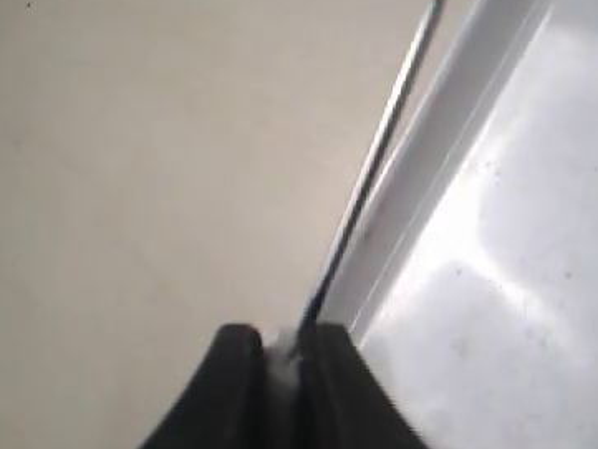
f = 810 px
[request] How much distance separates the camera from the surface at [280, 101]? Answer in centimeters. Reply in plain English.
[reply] Roughly 31 centimeters from the viewpoint.
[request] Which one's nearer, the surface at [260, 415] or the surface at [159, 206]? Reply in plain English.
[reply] The surface at [260, 415] is the nearer one.
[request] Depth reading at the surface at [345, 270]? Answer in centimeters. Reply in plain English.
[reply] 26 centimeters.
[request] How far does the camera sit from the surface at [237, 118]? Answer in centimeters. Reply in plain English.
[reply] 33 centimeters.
